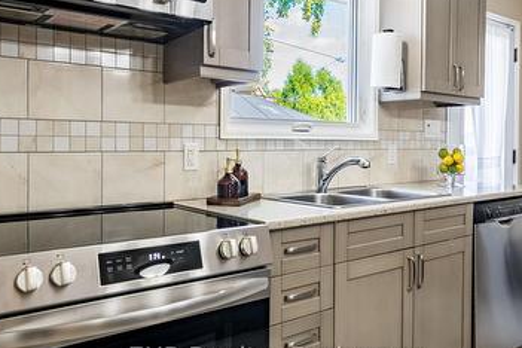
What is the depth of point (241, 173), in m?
2.152
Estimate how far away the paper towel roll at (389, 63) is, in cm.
283.0
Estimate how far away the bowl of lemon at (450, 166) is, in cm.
301.0
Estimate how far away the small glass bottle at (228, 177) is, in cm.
209.6
